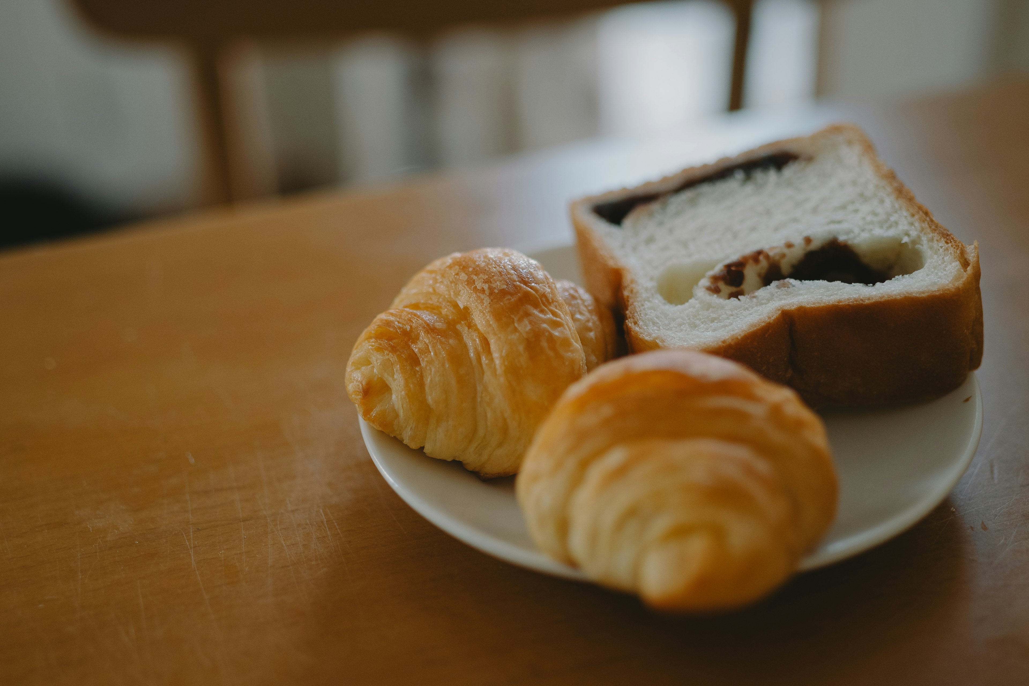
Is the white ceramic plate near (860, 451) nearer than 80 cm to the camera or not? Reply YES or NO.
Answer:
YES
